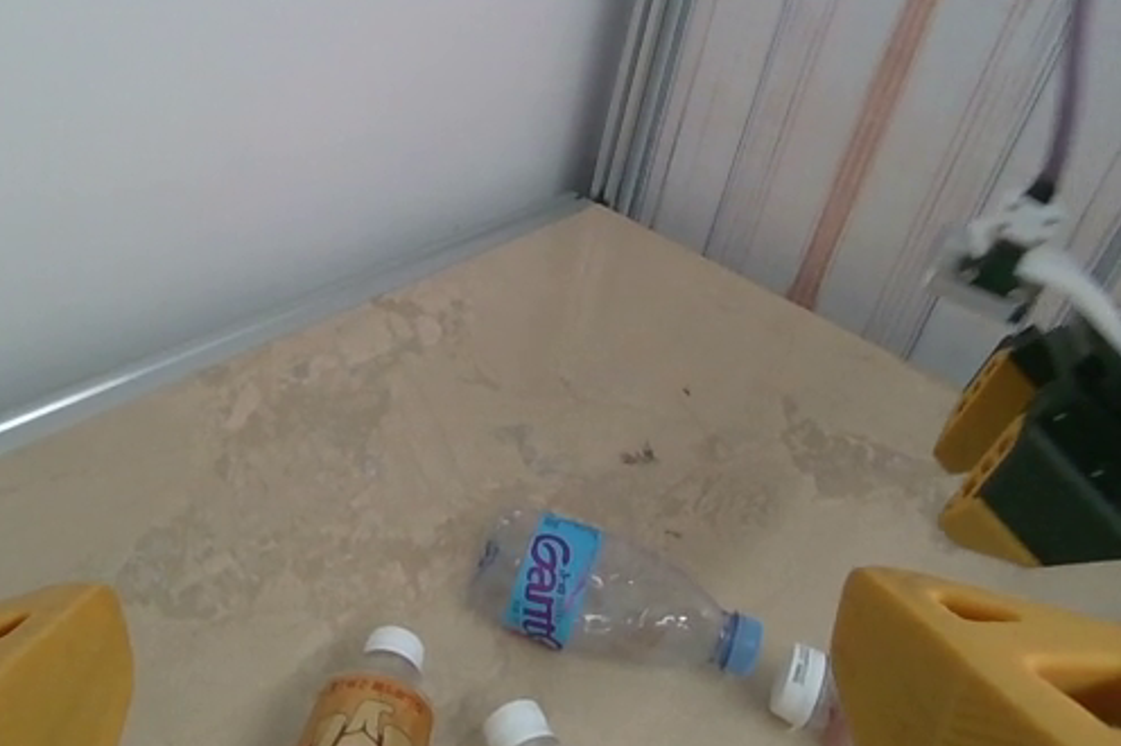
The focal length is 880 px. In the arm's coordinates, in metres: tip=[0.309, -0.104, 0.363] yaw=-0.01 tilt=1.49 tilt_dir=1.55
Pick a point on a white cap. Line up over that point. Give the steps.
White cap: pixel (798, 686)
Spot straight below the gripper: below the image
Offset right in the image ≈ 0.210 m
Offset up in the image ≈ 0.223 m
Image right, in the arm's axes = (cos(yaw), sin(yaw)) = (cos(-0.01), sin(-0.01)) = (1.000, -0.010)
Image up, in the arm's axes = (-sin(yaw), cos(yaw)) = (0.010, 1.000)
Move = offset right × image right + offset up × image up = 0.210 × (1.000, -0.010) + 0.223 × (0.010, 1.000) = (0.212, 0.221) m
Goal = tip + move = (0.309, -0.104) + (0.212, 0.221) = (0.521, 0.117) m
Length of the move = √(0.212² + 0.221²) = 0.306 m
Lined up already (within 0.02 m)? 0.306 ≥ 0.02, so no
